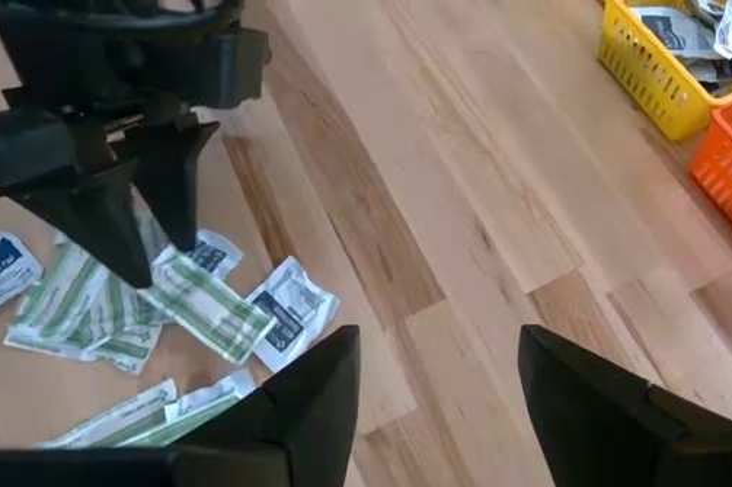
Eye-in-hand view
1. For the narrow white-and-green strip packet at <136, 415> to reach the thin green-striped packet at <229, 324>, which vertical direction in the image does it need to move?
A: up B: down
A: up
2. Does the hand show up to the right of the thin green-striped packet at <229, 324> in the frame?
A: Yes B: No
A: Yes
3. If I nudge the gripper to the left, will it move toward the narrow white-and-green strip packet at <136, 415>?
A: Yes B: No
A: Yes
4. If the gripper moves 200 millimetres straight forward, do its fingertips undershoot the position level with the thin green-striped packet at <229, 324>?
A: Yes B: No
B: No
